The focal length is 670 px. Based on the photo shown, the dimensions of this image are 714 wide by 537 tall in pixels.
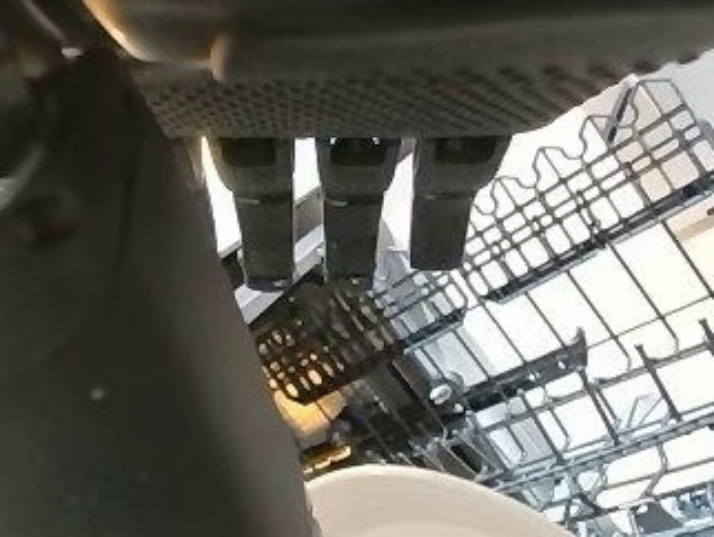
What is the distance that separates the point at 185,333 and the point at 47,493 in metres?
0.019

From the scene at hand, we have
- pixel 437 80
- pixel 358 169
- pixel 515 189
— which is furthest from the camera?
pixel 515 189

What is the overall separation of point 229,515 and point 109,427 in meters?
0.016

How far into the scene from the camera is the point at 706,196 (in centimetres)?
49.9

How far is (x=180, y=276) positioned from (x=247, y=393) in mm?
15

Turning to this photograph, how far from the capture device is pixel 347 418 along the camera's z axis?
632 mm

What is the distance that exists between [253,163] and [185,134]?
4.8 centimetres

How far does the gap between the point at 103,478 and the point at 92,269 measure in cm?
1.9

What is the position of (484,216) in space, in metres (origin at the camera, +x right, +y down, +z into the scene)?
(0.099, -0.040, 0.567)

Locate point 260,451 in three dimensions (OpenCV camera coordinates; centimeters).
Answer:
(-1.0, 1.9, 6.8)

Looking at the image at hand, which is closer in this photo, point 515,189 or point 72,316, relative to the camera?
point 72,316

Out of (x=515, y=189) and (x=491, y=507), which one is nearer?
(x=491, y=507)

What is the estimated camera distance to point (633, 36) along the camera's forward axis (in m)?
0.068

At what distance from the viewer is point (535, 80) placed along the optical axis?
0.079 metres

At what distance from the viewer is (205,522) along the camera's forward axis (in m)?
0.062

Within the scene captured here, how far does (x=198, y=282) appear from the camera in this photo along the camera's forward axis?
63mm

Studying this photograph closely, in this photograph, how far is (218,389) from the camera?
2.50 inches

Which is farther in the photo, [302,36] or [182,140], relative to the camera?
[182,140]

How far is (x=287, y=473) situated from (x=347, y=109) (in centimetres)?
4.5

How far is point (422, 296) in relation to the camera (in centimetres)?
58.0

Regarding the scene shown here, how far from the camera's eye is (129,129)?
2.20 inches

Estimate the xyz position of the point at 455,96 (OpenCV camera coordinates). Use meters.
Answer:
(0.011, -0.019, 0.083)

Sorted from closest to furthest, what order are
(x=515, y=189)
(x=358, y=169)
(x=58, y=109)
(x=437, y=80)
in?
(x=58, y=109) < (x=437, y=80) < (x=358, y=169) < (x=515, y=189)
